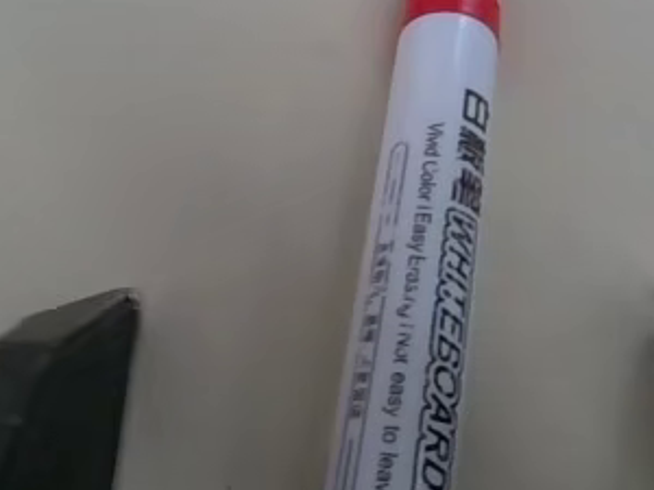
What's the distance to the red marker @ (404, 406) from the camera position?
Answer: Estimated at 9cm.
If I'm looking through this camera, how far away is the surface at (199, 247)?
Answer: Maybe 11cm.
Where along the depth axis is the surface at (556, 417), counting from the camera?
Answer: I'd estimate 10cm.
